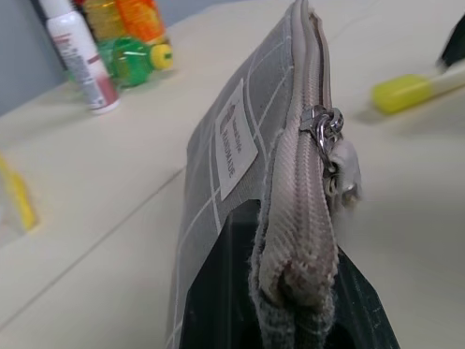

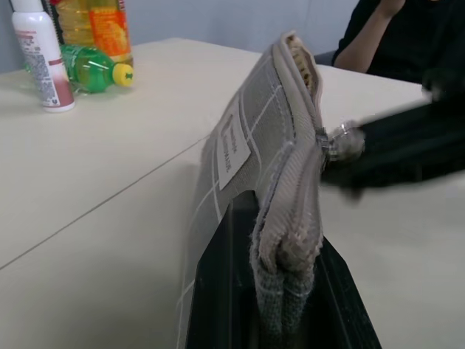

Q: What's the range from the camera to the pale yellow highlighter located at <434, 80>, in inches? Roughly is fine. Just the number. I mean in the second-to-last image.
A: 11
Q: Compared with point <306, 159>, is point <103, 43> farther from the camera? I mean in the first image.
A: Yes.
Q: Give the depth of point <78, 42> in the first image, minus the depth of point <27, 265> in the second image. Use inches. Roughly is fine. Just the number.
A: 8
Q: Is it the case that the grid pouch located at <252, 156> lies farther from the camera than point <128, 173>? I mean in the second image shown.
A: No.
